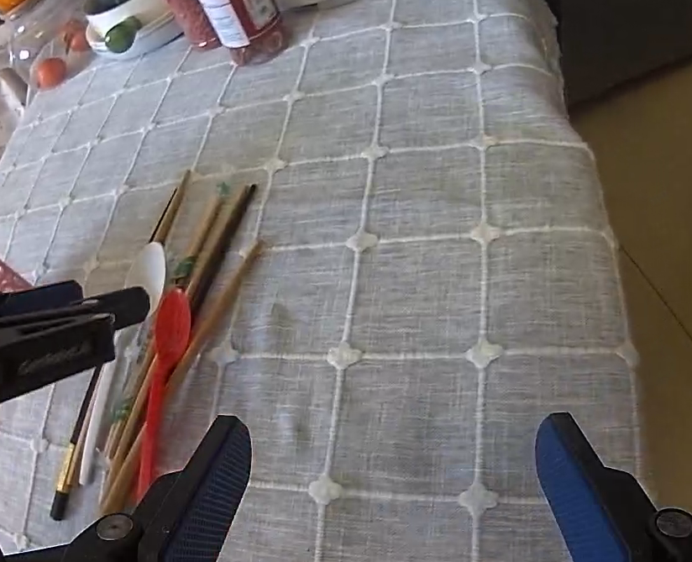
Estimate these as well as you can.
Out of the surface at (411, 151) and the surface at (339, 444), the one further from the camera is the surface at (411, 151).
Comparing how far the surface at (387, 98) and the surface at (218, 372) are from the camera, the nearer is the surface at (218, 372).
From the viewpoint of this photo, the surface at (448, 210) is 28.8 cm away.
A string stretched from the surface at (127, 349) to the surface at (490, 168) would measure 25.2 cm.
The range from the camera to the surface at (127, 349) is 31.1 cm.
